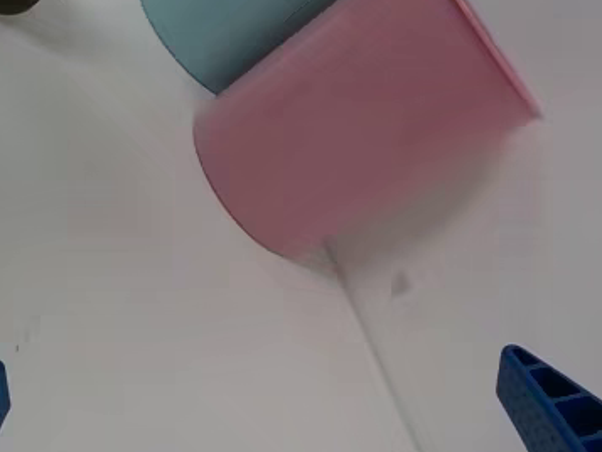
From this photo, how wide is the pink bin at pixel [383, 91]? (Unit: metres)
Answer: Maybe 0.147 m.
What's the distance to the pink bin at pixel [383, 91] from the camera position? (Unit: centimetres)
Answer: Depth: 44.9 cm.
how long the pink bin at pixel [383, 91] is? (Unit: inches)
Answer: I'd say 8.7 in.
